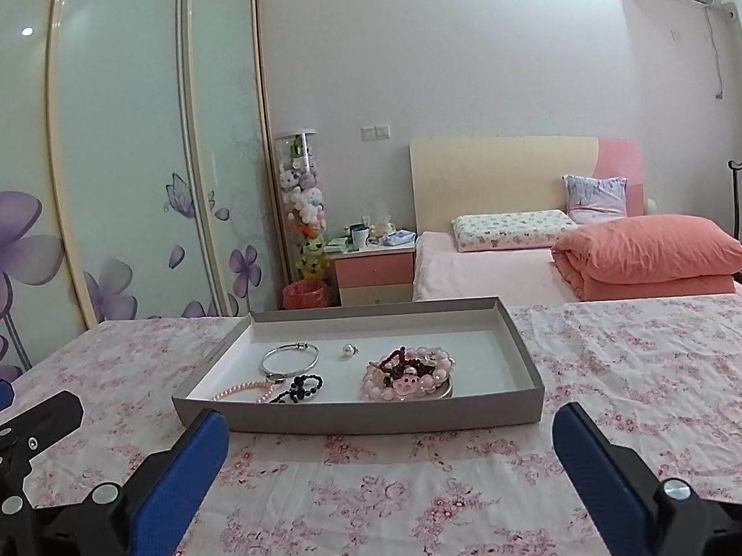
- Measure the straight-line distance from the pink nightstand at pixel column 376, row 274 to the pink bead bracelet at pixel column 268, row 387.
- Roughly 178.5 cm
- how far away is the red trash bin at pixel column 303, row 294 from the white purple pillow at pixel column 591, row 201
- Roughly 174.3 cm
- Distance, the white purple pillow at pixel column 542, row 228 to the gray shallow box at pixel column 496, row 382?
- Roughly 168.6 cm
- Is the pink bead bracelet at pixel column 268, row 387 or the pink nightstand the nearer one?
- The pink bead bracelet
